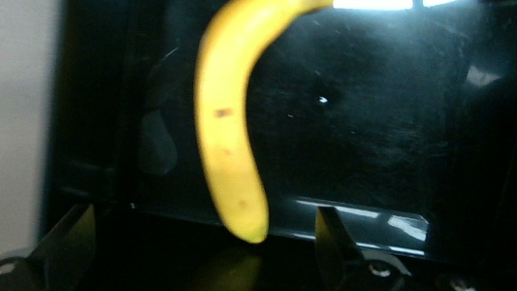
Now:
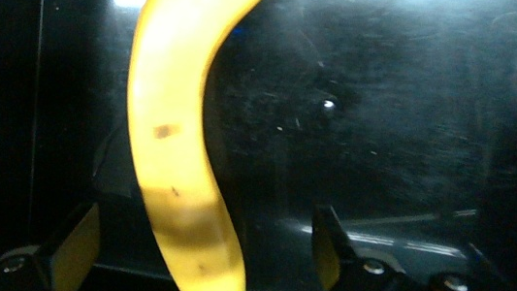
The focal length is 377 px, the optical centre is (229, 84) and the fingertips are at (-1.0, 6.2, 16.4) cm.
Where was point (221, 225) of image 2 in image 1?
[255, 177]
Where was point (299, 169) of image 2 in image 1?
[303, 143]
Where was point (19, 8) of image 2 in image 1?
[116, 35]
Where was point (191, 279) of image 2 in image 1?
[234, 211]
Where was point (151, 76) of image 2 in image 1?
[213, 78]
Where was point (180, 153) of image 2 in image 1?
[231, 128]
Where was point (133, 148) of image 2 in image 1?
[201, 124]
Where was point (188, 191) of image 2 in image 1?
[235, 152]
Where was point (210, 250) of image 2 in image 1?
[248, 193]
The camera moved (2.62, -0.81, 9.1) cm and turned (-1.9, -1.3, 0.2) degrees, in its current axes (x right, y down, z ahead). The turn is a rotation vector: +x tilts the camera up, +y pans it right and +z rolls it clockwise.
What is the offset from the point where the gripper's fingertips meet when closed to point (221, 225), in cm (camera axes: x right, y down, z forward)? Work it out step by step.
Match in image 1: (255, 177)
Lens distortion: small
Without the rotation = (255, 177) rotated by (1.9, 1.3, -0.2) degrees = (264, 164)
Shift in y = 164 - 225 = -61 px
Pixels from centre = 164 - 84 = 80 px
Depth = (focal length * move down - pixels from centre * move ahead) / shift = (377 * (-0.81) - 80 * 9.1) / (-61) = (-305.37 - 728) / (-61) = -1033.37 / (-61) = 16.9 cm
Right of the camera = (x - centre x) * depth / focal length = (221 - 229) * 16.9 / 377 = -0.4 cm
Down from the camera = (y - centre y) * depth / focal length = (225 - 84) * 16.9 / 377 = 6.3 cm
From the fingertips = (right, down, depth) - fingertips = (-0.4, 6.3, 16.9) - (-1.0, 6.2, 16.4) = (0.6, 0.1, 0.5) cm
Would closing now pinch that exact spot? yes
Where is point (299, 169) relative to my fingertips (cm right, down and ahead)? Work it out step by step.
Match in image 1: (303, 143)
Lens distortion: small
Without the rotation = (303, 143) rotated by (1.9, 1.3, -0.2) degrees = (312, 130)
Shift in y = 130 - 169 = -39 px
Pixels from centre = 130 - 84 = 46 px
Depth = (focal length * move down - pixels from centre * move ahead) / shift = (377 * (-0.81) - 46 * 9.1) / (-39) = (-305.37 - 418.6) / (-39) = -723.97 / (-39) = 18.6 cm
Right of the camera = (x - centre x) * depth / focal length = (299 - 229) * 18.6 / 377 = 3.5 cm
Down from the camera = (y - centre y) * depth / focal length = (169 - 84) * 18.6 / 377 = 4.2 cm
From the fingertips = (right, down, depth) - fingertips = (3.5, 4.2, 18.6) - (-1.0, 6.2, 16.4) = (4.5, -2.0, 2.2) cm
Would closing now pinch that exact spot? no
